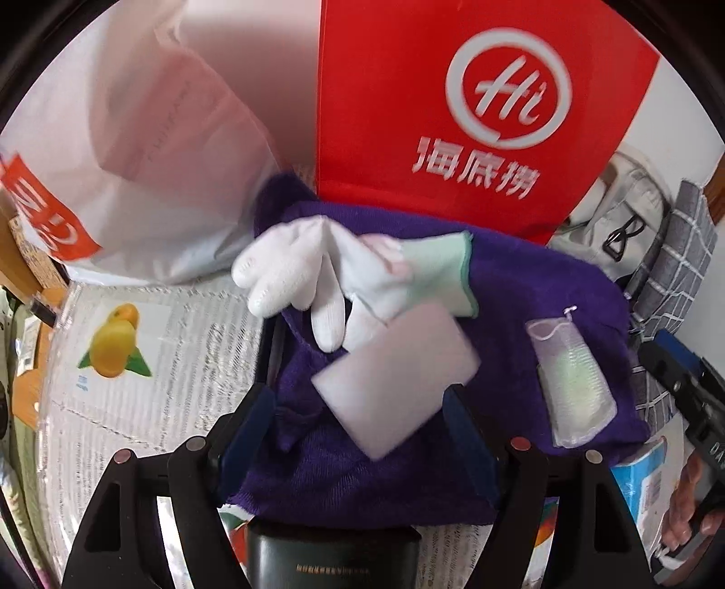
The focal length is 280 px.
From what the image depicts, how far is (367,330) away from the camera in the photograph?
179 mm

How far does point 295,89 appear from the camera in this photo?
0.624ft

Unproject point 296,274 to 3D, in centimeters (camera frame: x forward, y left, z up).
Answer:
(14.3, 3.2, 2.1)

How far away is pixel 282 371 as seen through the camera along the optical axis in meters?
0.159

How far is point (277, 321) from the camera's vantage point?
162 millimetres

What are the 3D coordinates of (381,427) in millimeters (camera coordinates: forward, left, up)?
(129, -11, -55)

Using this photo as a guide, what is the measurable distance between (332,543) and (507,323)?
0.668ft

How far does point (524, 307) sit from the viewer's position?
220 mm

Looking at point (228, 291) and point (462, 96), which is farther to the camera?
point (228, 291)

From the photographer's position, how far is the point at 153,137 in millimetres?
82

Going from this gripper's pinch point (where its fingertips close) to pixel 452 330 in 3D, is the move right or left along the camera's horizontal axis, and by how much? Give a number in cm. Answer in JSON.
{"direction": "right", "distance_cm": 5.2}

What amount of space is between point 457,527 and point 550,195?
0.260 meters

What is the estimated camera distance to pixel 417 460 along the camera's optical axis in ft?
0.496

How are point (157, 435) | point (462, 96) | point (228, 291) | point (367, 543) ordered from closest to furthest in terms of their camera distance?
point (367, 543) → point (462, 96) → point (157, 435) → point (228, 291)

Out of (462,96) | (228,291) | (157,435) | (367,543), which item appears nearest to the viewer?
(367,543)

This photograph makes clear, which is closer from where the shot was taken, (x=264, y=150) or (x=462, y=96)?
(x=462, y=96)

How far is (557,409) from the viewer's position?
16.5 cm

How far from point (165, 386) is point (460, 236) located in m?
0.250

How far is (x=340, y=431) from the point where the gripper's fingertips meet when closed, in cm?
4.2

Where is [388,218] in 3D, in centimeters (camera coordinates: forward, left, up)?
(20.3, -2.3, 7.4)

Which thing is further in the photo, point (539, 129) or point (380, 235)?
point (380, 235)

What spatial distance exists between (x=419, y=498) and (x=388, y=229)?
0.601ft

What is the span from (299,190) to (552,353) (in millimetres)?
231

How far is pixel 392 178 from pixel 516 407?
0.633ft

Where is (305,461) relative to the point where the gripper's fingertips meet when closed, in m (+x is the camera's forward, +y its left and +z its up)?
(0.012, 0.030, -0.050)

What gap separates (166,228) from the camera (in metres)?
0.129

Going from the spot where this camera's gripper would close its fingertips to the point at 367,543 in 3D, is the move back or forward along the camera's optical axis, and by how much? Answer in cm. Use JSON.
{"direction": "back", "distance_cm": 4.2}
